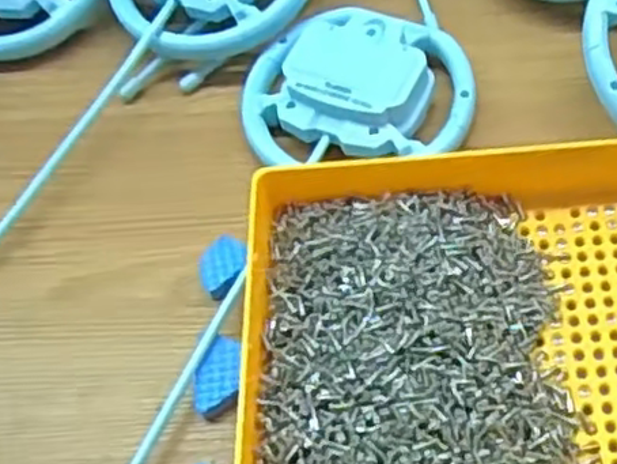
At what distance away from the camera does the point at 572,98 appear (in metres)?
0.38

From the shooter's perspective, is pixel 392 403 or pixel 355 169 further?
pixel 355 169

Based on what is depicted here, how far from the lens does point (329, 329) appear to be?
0.30 meters

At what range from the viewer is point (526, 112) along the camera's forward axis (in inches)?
15.10

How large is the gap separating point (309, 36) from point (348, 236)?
0.372 ft

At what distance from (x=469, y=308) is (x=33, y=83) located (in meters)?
0.28

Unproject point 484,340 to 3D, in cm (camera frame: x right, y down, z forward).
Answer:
(6.2, 3.8, 28.7)

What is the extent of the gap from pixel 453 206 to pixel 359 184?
3.9 centimetres

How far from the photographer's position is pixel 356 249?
319 mm

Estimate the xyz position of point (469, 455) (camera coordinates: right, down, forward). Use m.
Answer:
(0.052, 0.072, 0.260)

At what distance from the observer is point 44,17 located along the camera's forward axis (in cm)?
45.4

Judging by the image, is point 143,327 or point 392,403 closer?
point 392,403

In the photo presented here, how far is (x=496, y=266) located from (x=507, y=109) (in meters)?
0.11

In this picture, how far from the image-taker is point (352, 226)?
0.33 meters

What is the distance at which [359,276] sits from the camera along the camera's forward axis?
31.2cm

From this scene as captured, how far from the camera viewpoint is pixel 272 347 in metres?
0.30

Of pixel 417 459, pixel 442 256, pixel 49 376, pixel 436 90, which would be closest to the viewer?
pixel 417 459

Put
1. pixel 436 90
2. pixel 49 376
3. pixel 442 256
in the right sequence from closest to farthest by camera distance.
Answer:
1. pixel 442 256
2. pixel 49 376
3. pixel 436 90

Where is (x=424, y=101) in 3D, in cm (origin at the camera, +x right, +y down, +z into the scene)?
(5.3, -5.9, 38.0)

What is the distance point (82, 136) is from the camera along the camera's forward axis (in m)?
0.41

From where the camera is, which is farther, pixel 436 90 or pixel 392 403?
pixel 436 90

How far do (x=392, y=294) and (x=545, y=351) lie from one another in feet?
0.20

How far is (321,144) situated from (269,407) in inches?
5.24
